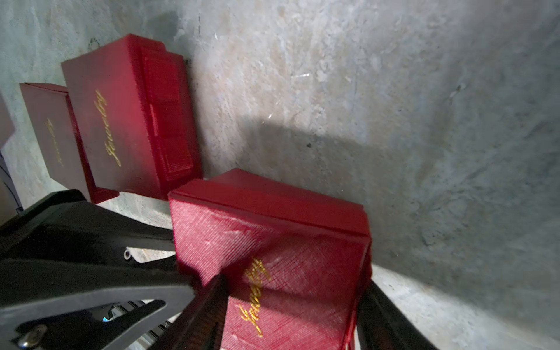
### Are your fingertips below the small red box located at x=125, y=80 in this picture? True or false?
True.

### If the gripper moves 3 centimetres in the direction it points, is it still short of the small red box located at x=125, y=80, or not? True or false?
True.

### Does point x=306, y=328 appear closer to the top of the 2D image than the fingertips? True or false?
False.

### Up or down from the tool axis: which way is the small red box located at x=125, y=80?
Up.

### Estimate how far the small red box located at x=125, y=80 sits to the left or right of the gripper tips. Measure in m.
Left 0.090 metres.

